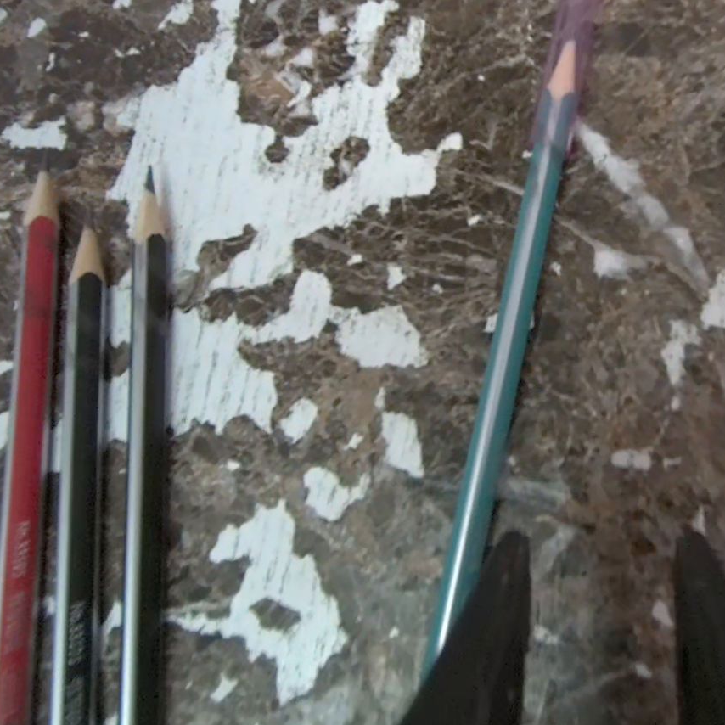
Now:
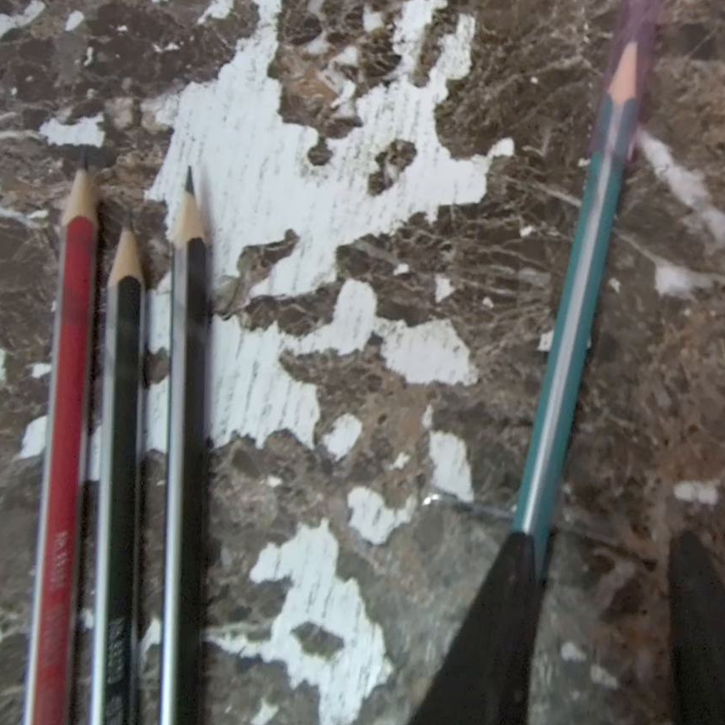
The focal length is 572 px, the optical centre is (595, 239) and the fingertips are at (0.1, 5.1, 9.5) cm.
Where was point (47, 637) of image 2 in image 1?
[9, 623]
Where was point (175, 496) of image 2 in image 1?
[135, 483]
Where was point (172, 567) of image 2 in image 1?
[133, 552]
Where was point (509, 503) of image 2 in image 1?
[457, 477]
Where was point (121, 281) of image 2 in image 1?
[82, 278]
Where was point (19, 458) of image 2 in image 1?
out of view
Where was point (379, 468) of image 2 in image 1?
[333, 448]
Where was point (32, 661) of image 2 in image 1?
out of view
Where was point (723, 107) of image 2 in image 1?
[657, 100]
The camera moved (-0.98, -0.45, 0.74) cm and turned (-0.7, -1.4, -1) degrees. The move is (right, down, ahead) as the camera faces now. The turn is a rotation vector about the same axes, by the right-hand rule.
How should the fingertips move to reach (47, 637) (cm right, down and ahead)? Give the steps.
In image 1: (9, 623)
Lens distortion: small
With the camera's turn undone = (9, 623) rotated by (0.7, 1.4, 1) degrees = (35, 594)
Shift in y = 594 - 637 = -43 px
Pixels from centre = 594 - 239 = 355 px
Depth = (focal length · move down - pixels from centre · move ahead) / shift = (572 · (-0.45) - 355 · 0.74) / (-43) = (-257.4 - 262.7) / (-43) = -520.1 / (-43) = 12.1 cm
Right of the camera ≈ -11.6 cm
Down from the camera ≈ 7.9 cm
Offset = (right, down, depth) - fingertips = (-11.6, 7.9, 12.1) - (0.1, 5.1, 9.5) = (-11.7, 2.8, 2.6) cm
If I closed now, would that point be between the fingertips? no
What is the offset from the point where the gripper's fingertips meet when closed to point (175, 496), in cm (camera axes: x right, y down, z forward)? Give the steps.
In image 1: (135, 483)
Lens distortion: small
With the camera's turn undone = (135, 483) rotated by (0.7, 1.4, 1) degrees = (156, 463)
Shift in y = 463 - 496 = -33 px
Pixels from centre = 463 - 239 = 224 px
Depth = (focal length · move down - pixels from centre · move ahead) / shift = (572 · (-0.45) - 224 · 0.74) / (-33) = (-257.4 - 165.76) / (-33) = -423.16 / (-33) = 12.8 cm
Right of the camera ≈ -9.4 cm
Down from the camera ≈ 5.4 cm
Offset = (right, down, depth) - fingertips = (-9.4, 5.4, 12.8) - (0.1, 5.1, 9.5) = (-9.5, 0.3, 3.3) cm
If I closed now, would that point be between the fingertips? no
